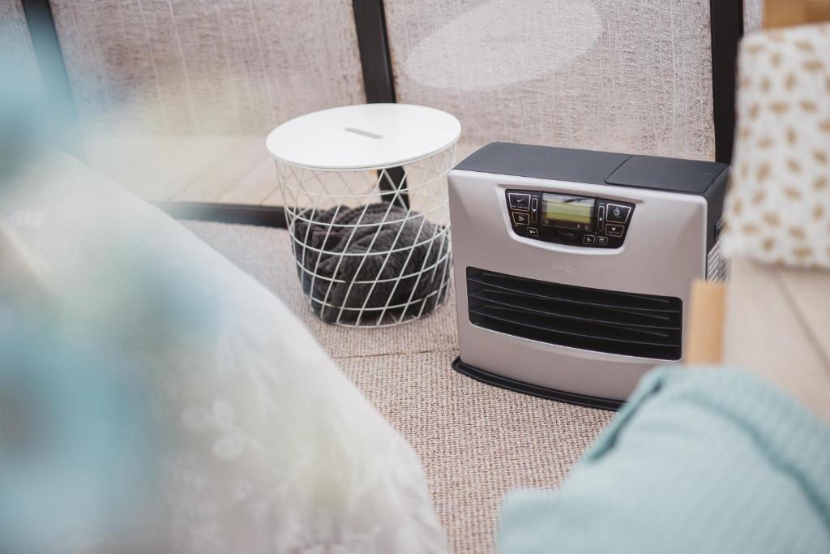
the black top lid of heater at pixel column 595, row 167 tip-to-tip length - 0.45 m
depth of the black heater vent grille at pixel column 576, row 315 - 2.27 m
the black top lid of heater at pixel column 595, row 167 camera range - 2.24 m
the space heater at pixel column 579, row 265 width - 0.47 m
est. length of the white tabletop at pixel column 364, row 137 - 0.39 m
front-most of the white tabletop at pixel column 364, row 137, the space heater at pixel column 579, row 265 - The space heater
